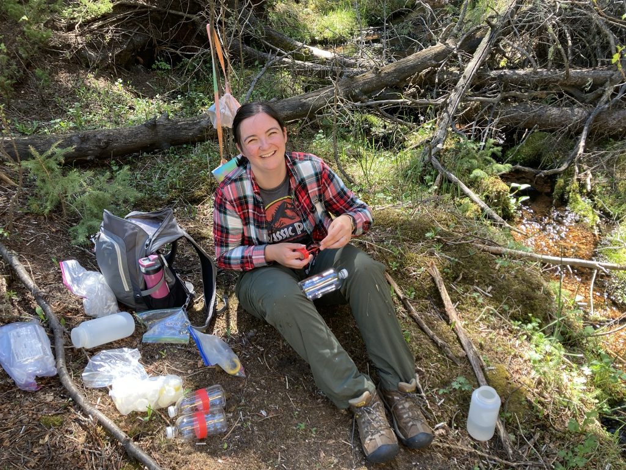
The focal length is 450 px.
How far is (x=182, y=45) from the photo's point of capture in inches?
234

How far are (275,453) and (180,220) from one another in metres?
2.19

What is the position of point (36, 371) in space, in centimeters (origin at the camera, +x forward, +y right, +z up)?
(224, -137, -68)

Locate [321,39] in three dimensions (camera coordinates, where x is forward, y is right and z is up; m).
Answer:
(6.51, 0.13, 2.82)

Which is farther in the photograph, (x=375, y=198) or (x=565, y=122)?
(x=565, y=122)

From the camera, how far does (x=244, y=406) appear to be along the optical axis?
7.72 feet

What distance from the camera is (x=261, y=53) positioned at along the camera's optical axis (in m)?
5.78

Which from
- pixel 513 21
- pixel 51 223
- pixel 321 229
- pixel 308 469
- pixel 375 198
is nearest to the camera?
pixel 308 469

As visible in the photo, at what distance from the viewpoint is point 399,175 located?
174 inches

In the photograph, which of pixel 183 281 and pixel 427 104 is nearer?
pixel 183 281

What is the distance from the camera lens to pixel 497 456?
7.55ft

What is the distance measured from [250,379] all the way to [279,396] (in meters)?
0.20

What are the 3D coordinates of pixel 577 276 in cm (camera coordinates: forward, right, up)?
(389, 229, -36)

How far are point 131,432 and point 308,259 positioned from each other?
3.91ft

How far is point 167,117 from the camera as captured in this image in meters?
4.70

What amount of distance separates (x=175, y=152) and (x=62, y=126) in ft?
3.81

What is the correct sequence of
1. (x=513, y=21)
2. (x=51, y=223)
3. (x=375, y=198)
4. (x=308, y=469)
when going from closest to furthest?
(x=308, y=469) < (x=51, y=223) < (x=375, y=198) < (x=513, y=21)

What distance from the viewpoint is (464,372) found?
2.65 metres

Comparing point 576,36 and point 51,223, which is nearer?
point 51,223

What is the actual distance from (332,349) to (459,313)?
1.18 meters

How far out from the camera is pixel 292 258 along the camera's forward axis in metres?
2.42

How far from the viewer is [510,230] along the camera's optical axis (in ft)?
13.4

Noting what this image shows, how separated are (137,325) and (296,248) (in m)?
1.11
